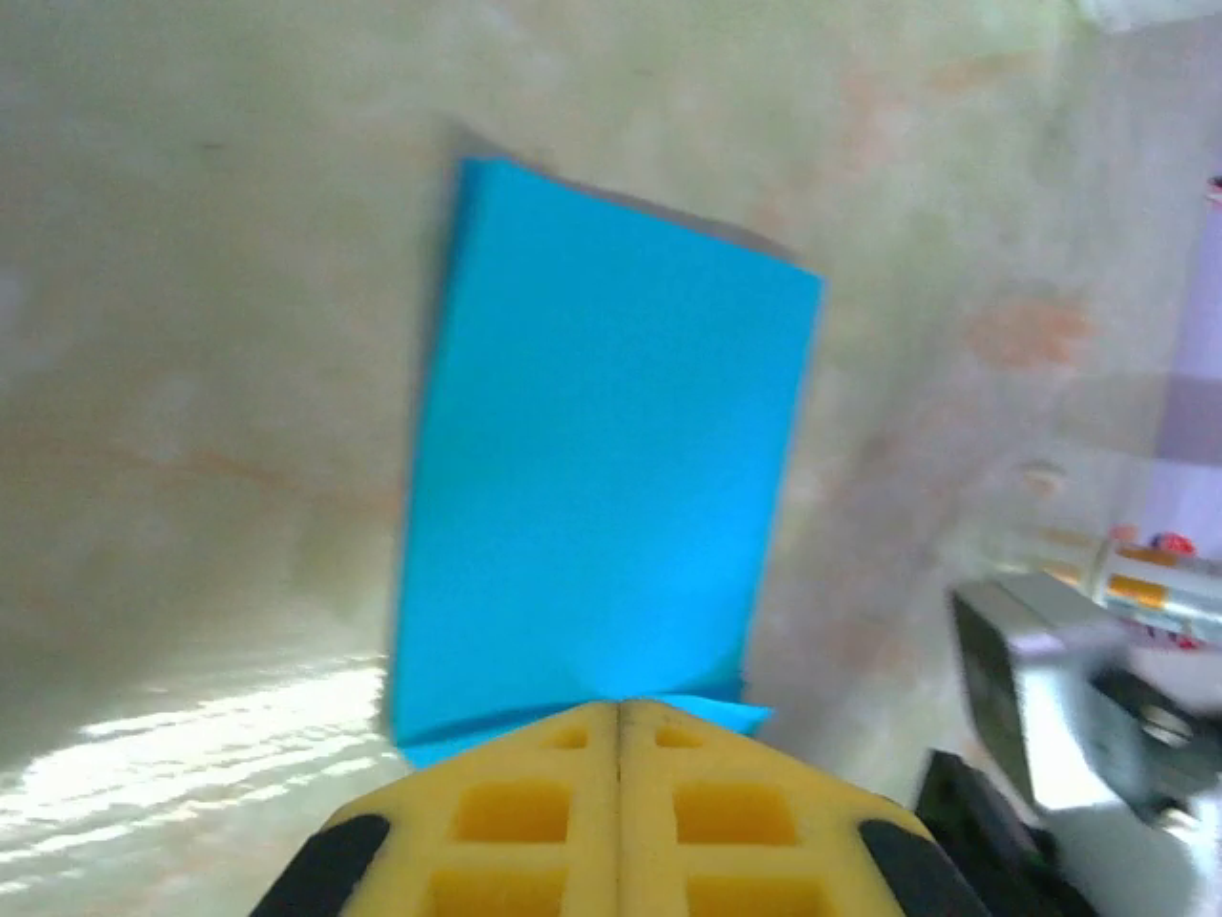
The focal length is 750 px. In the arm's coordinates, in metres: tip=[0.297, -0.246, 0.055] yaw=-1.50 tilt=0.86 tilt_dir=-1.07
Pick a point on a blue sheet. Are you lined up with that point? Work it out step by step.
Blue sheet: pixel (621, 358)
Spot straight below the gripper: (433, 602)
Error right in the picture ≈ 0.042 m
Error up in the picture ≈ 0.039 m
Picture right, in the arm's axes = (cos(yaw), sin(yaw)) = (cos(-1.50), sin(-1.50)) = (0.071, -0.997)
Picture up, in the arm's axes = (-sin(yaw), cos(yaw)) = (0.997, 0.071)
Move = error right × picture right + error up × picture up = 0.042 × (0.071, -0.997) + 0.039 × (0.997, 0.071) = (0.042, -0.039) m
New position = tip + move = (0.297, -0.246) + (0.042, -0.039) = (0.339, -0.285) m
Distance to move = √(0.042² + (-0.039)²) = 0.057 m
Lined up (within 0.02 m)? 0.057 ≥ 0.02, so no
